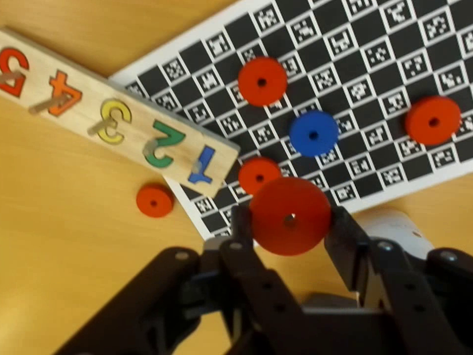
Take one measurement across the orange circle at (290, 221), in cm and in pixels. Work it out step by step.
True size ≈ 3.6 cm
Opposite edges: (290, 177), (290, 255)
Apparent size = 255 − 177 = 78 px
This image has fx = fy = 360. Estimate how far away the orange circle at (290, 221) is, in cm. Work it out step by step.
Depth = focal length × true size / apparent size = 360 × 3.6 / 78 = 16.6 cm
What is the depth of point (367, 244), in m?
0.130
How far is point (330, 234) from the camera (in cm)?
16.2
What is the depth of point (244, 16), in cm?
26.1
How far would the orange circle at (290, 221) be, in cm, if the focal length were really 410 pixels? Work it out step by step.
Depth = focal length × true size / apparent size = 410 × 3.6 / 78 = 18.9 cm
